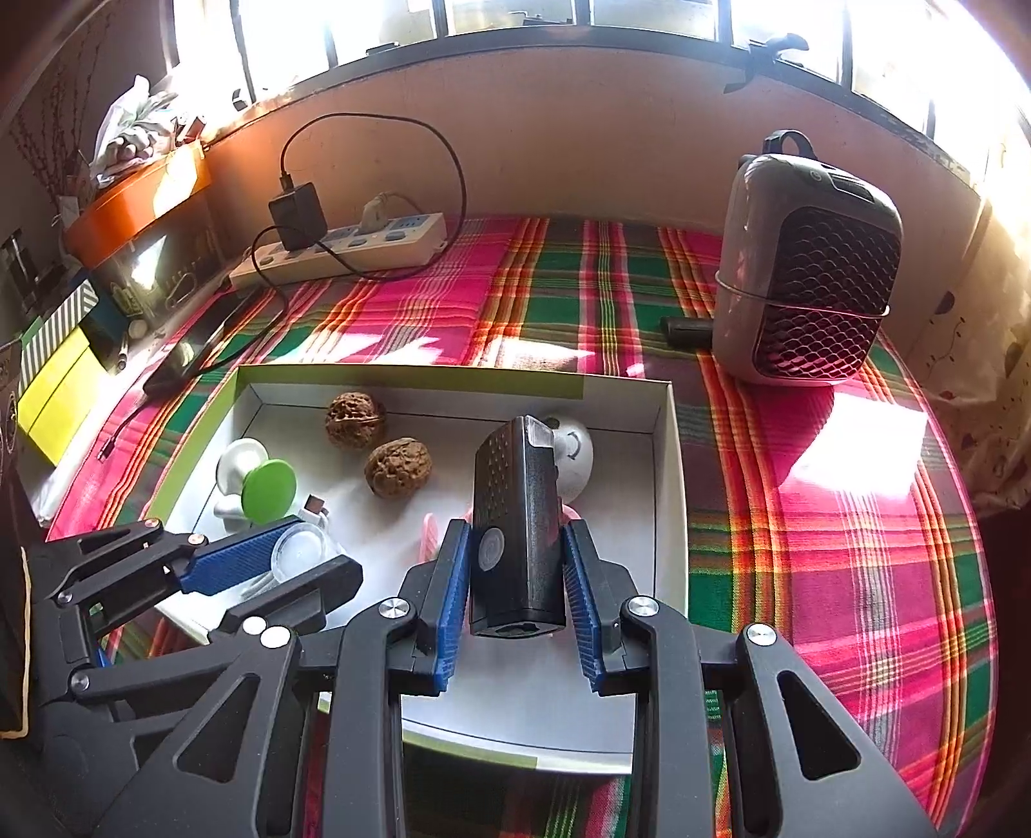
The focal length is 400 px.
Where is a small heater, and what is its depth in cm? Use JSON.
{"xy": [810, 254], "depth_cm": 13.0}
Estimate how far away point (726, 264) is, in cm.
17.0
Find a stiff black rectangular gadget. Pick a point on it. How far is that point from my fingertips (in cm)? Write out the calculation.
Where the fingertips would meet: pixel (516, 541), depth: about 12.9 cm
Stiff black rectangular gadget: pixel (517, 559), depth: about 9.8 cm
Forward = object depth - fingertip depth = 9.8 - 12.9 = -3.1 cm
Right of the fingertips: about 0.0 cm
Down from the fingertips: about -0.4 cm
Total distance = sqrt(forward^2 + right^2 + down^2) = sqrt((-3.1)^2 + 0.0^2 + (-0.4)^2) = 3.1 cm
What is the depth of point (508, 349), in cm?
23.0
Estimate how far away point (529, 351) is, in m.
0.23
